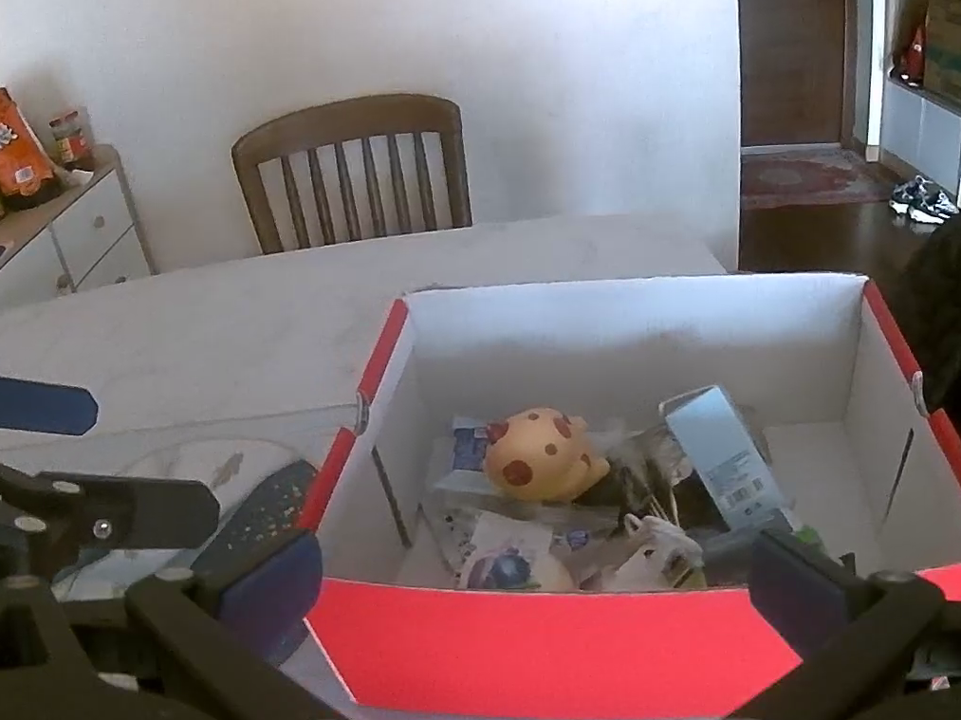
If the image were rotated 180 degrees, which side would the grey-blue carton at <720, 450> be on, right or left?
left
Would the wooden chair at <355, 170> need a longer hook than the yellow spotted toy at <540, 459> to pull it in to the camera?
yes
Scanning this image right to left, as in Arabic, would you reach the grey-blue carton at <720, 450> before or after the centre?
before
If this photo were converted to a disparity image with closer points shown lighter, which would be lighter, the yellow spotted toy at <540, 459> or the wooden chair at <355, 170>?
the yellow spotted toy
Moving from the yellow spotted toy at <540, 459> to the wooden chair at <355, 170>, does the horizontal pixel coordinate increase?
no
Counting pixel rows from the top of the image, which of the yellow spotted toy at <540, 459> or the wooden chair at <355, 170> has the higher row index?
the yellow spotted toy
